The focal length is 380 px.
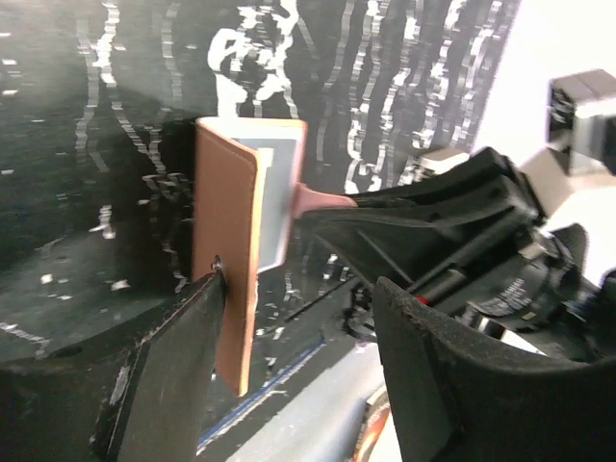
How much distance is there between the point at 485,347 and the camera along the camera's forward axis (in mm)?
77

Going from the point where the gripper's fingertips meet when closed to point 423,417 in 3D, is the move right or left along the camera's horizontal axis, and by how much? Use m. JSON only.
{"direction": "right", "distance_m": 0.030}

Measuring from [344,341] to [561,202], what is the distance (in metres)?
0.33

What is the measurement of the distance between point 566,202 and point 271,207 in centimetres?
15.7

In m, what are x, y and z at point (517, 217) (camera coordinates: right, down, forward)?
(0.107, -0.008, 0.185)

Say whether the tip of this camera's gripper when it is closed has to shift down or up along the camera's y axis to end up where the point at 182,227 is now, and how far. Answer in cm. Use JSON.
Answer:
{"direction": "up", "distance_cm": 2.2}

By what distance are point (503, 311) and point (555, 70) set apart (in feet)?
1.65

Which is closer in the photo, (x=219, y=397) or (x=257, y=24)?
(x=257, y=24)

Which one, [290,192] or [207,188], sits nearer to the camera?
[207,188]

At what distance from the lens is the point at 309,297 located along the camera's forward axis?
350 mm

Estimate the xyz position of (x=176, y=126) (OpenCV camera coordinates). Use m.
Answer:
(-0.057, -0.049, 0.173)

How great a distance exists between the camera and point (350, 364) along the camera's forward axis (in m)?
0.53

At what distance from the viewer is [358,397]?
646 millimetres

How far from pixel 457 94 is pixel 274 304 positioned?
1.142 feet

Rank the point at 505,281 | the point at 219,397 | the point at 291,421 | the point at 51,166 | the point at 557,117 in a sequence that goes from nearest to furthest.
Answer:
the point at 51,166, the point at 557,117, the point at 505,281, the point at 219,397, the point at 291,421

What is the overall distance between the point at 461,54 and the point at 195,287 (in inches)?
16.79

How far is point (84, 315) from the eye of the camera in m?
0.17

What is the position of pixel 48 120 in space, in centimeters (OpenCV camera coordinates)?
(-8.9, -4.0, 13.1)

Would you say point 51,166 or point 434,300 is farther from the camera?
point 434,300

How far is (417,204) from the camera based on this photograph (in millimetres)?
227

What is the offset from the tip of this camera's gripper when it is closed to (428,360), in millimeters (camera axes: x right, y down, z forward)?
(29, 8, -68)

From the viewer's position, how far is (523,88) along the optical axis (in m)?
0.58

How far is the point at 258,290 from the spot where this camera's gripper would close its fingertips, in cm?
13.7

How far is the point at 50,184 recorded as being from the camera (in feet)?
0.46

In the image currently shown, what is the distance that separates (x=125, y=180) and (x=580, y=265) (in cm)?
25.5

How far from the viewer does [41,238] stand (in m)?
0.14

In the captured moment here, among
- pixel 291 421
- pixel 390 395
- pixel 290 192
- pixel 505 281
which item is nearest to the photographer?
pixel 390 395
